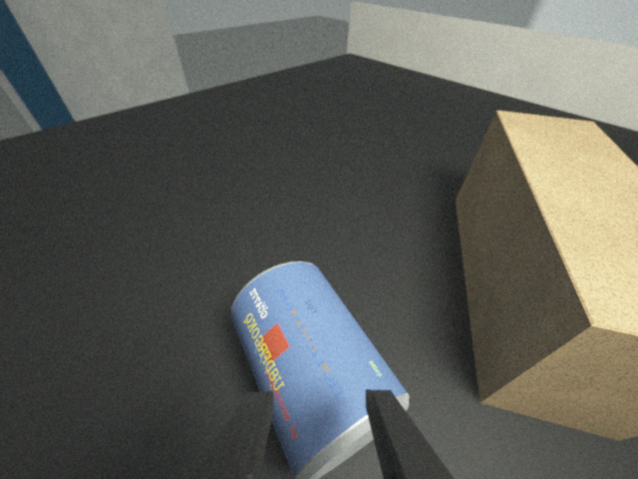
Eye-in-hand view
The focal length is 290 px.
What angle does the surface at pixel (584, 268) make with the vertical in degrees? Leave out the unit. 90
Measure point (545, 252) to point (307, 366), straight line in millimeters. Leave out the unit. 149
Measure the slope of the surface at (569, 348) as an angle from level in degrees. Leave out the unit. 90
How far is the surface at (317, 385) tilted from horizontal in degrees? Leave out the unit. 18
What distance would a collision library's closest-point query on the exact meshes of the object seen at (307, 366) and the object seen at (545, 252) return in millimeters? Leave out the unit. 64
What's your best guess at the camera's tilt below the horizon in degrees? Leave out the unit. 46
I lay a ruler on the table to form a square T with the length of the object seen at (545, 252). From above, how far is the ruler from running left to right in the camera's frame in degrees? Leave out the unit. 13
